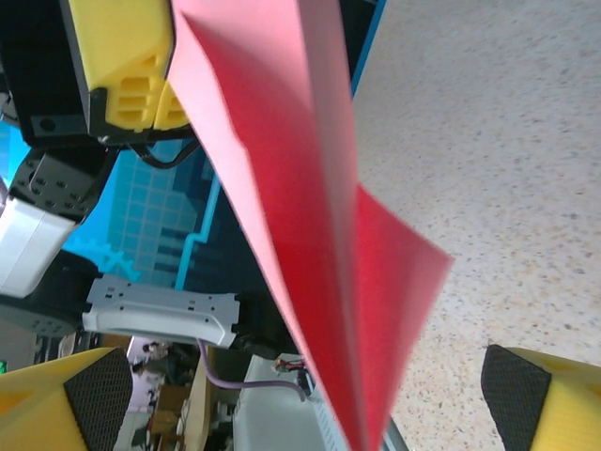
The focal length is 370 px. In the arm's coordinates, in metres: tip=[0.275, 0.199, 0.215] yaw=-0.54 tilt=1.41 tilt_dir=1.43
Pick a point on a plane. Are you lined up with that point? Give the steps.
Plane: at (310, 216)
Where the gripper would land, going straight down: right of the image
Error right in the image ≈ 0.030 m (as if seen from straight overhead; perspective puts the point's pixel left of the landing spot)
Error up in the image ≈ 0.022 m
Image right, in the arm's axes = (cos(yaw), sin(yaw)) = (cos(-0.54), sin(-0.54)) = (0.858, -0.514)
Image up, in the arm's axes = (-sin(yaw), cos(yaw)) = (0.514, 0.858)
Move = error right × image right + error up × image up = 0.030 × (0.858, -0.514) + 0.022 × (0.514, 0.858) = (0.037, 0.003) m
Goal = tip + move = (0.275, 0.199) + (0.037, 0.003) = (0.312, 0.202) m
Distance to move = √(0.037² + 0.003²) = 0.037 m
Lined up (within 0.02 m)? 0.037 ≥ 0.02, so no
